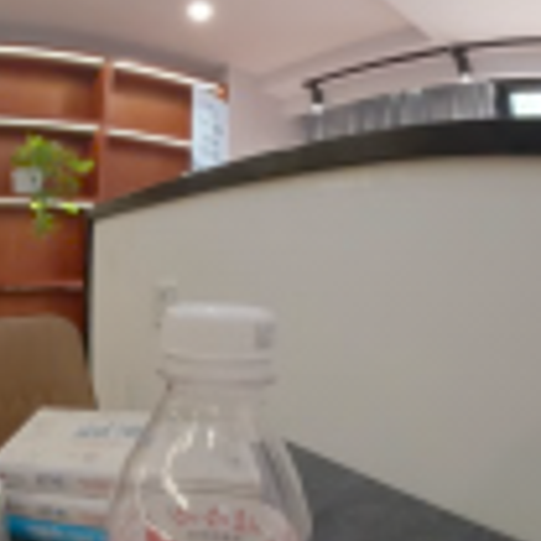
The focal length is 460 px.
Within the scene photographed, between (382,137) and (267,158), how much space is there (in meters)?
0.202

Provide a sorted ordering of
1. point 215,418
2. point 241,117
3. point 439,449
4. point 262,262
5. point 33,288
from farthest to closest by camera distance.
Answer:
1. point 241,117
2. point 33,288
3. point 262,262
4. point 439,449
5. point 215,418

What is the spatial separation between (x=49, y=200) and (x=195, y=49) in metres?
1.301

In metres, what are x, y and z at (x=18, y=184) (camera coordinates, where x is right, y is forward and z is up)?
(-1.186, 1.959, 0.476)

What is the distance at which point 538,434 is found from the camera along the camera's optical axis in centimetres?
37.3

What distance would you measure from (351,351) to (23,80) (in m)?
2.454

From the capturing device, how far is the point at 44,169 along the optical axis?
6.580ft

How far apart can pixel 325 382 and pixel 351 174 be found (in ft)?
0.905

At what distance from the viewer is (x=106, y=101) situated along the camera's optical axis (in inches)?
88.71

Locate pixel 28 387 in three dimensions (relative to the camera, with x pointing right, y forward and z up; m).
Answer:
(-0.503, 0.832, -0.232)

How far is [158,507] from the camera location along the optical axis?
96 mm

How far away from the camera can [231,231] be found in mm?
767

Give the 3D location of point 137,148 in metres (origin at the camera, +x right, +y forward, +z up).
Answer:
(-0.747, 2.578, 0.755)

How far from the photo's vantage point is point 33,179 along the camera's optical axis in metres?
1.993

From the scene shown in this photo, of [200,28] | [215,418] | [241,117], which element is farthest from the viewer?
[241,117]

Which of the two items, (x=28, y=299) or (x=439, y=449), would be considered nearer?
(x=439, y=449)

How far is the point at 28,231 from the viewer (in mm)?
2144

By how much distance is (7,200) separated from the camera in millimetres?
1954

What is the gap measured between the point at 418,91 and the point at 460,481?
246.1cm

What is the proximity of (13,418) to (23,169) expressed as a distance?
5.175 feet

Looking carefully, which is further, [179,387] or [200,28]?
[200,28]

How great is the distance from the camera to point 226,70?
276.1 centimetres

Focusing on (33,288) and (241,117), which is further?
(241,117)
